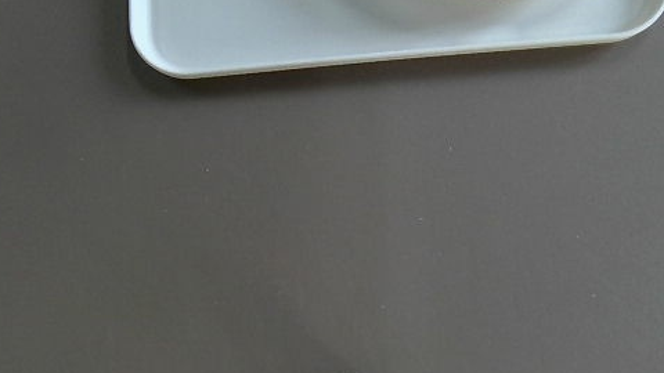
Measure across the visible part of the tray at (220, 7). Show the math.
True size ≈ 30.4 cm
Edges: (129, 8), (663, 8)
Apparent size = 663 - 129 = 534 px
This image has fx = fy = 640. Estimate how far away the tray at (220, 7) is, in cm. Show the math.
Distance from the camera = focal length × true size / apparent size = 640 × 30.4 / 534 = 36.4 cm
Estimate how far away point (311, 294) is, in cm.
36.5
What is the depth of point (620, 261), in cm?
35.1
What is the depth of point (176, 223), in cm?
37.6
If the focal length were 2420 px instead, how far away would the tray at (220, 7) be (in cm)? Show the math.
Distance from the camera = focal length × true size / apparent size = 2420 × 30.4 / 534 = 137.8 cm
